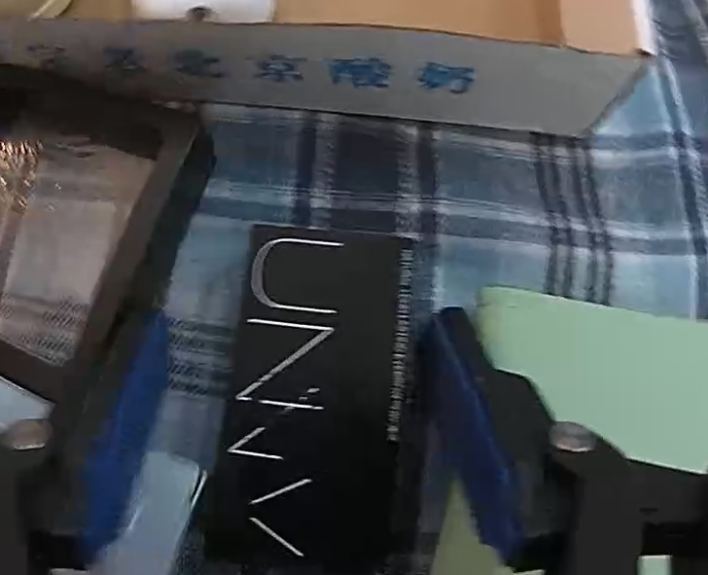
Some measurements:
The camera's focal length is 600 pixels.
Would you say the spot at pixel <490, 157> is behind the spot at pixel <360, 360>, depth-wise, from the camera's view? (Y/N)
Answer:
Y
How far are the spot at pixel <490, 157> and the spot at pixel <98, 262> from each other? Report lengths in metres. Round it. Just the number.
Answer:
0.10
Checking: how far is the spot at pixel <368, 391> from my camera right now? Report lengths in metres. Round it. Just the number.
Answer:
0.11
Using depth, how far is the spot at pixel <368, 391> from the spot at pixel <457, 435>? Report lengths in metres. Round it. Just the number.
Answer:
0.02
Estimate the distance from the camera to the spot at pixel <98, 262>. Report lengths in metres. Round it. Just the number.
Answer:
0.13
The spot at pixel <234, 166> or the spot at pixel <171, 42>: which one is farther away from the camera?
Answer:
spot at pixel <234, 166>
